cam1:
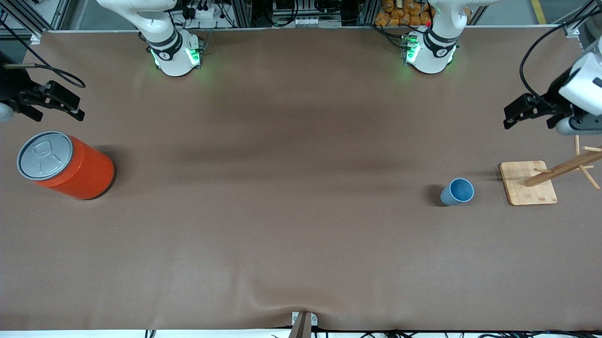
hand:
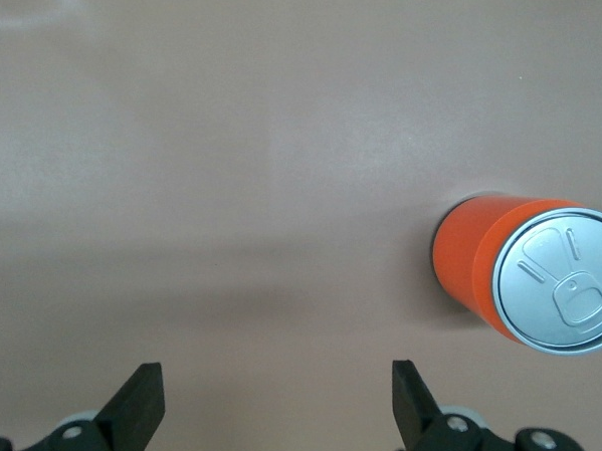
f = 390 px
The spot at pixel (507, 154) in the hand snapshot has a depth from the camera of 603 mm.
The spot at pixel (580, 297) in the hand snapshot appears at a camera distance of 414 mm.
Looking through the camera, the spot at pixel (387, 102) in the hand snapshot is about 605 mm away.
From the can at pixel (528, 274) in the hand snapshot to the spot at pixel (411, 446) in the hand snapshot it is 395 mm.
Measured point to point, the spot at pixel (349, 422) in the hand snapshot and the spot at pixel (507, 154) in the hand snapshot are 512 mm apart.
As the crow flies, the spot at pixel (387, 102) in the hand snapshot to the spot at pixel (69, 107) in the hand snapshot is 513 mm.
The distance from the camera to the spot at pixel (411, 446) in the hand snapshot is 88 mm.
